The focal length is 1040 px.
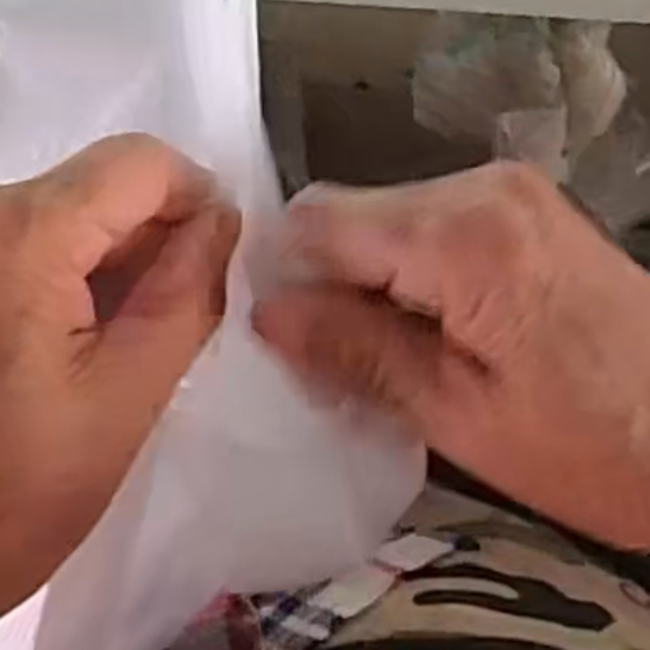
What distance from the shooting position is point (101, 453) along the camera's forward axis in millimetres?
218

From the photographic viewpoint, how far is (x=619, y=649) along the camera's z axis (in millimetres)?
341

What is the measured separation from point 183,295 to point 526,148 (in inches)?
13.17

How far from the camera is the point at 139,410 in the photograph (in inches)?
8.91

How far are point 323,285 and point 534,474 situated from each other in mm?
59

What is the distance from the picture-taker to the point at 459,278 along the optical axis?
0.702 ft

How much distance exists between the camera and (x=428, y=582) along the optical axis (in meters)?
0.356

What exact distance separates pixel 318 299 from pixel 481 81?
338 millimetres

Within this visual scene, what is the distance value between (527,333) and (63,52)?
0.522ft

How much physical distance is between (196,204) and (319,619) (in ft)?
0.517

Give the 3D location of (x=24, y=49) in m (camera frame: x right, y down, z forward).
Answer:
(-0.087, -0.079, 0.291)

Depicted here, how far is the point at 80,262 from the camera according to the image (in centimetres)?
20.9

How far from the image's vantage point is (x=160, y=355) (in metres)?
0.228

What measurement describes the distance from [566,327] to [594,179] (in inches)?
29.18

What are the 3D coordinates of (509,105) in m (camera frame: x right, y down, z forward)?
(0.094, -0.112, 0.524)

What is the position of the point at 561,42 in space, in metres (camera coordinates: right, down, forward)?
(0.119, -0.142, 0.513)

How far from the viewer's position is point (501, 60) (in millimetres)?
520

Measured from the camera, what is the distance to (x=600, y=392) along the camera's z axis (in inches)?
8.62
